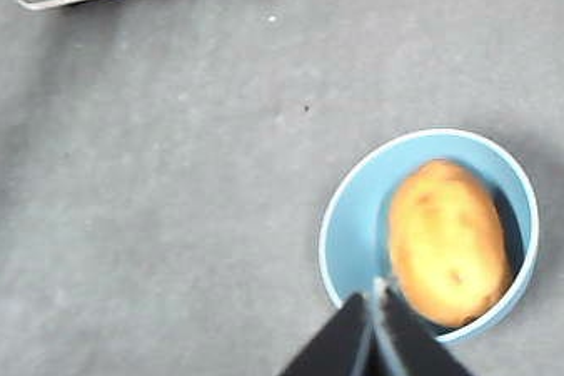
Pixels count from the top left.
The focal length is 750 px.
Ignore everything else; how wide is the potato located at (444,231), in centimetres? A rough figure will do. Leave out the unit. 6
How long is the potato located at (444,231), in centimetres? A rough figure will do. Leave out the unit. 9
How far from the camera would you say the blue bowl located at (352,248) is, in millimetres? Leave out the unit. 424
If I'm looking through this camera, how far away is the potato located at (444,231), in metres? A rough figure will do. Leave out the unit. 0.38
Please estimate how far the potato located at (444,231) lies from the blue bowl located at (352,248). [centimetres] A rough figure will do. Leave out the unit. 7
